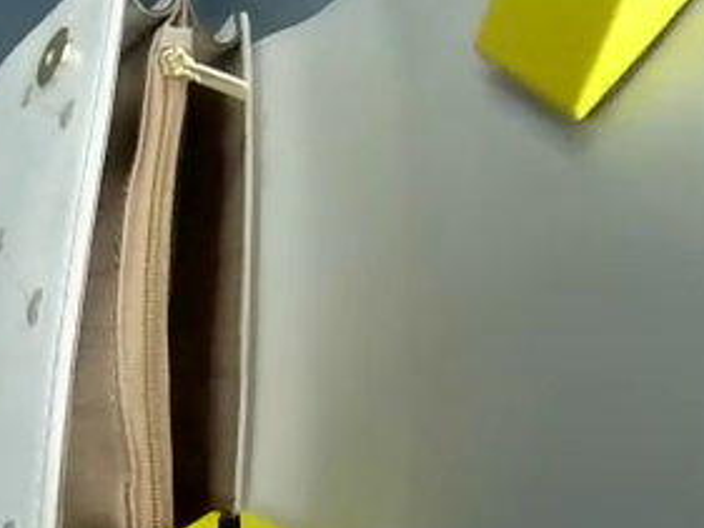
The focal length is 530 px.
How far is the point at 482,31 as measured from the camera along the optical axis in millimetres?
75

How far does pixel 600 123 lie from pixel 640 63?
0.036 ft

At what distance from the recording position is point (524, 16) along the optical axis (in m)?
0.068

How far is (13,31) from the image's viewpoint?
20.0cm

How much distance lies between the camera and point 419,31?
9.6 centimetres

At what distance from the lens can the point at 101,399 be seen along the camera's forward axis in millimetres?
103

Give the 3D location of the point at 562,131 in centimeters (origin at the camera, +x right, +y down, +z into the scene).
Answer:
(3.1, -1.9, 7.0)

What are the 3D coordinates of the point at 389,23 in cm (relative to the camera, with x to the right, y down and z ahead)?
(1.0, -5.0, 10.4)

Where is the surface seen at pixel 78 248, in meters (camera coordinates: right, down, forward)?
(-0.052, -0.004, 0.093)

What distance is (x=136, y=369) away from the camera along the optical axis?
0.105m

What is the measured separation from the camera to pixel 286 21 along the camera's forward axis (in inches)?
14.78

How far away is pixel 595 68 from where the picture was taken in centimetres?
6.1

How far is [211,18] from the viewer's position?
0.312 m
